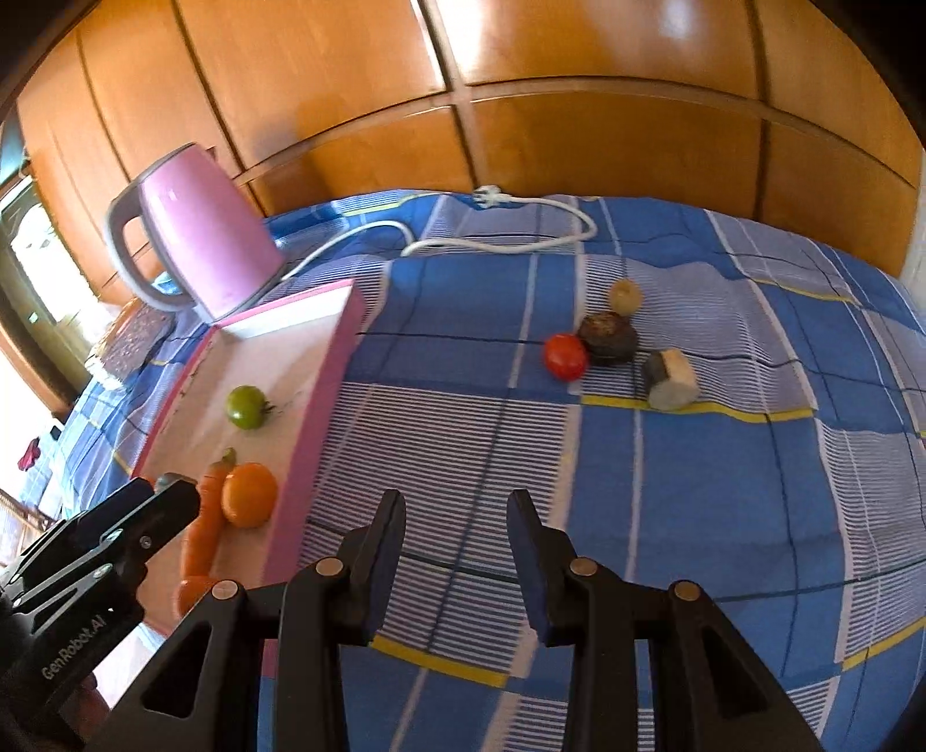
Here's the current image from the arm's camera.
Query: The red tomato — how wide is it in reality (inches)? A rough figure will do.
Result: Around 1 inch, I'd say.
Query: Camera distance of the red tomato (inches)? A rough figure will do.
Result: Estimated at 8 inches.
